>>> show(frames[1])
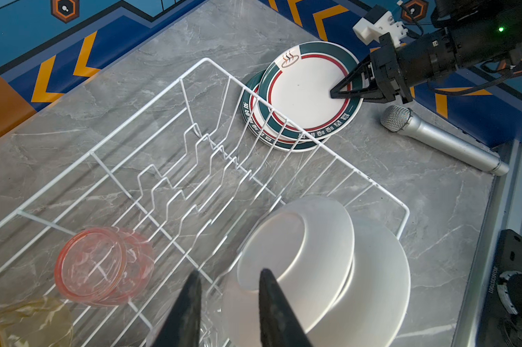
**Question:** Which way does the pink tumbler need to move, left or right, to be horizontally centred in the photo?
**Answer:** right

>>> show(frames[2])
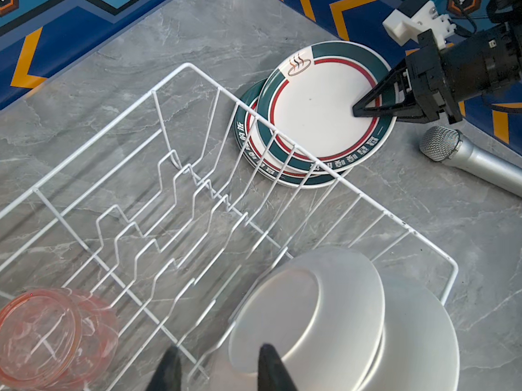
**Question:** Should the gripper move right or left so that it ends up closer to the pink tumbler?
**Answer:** left

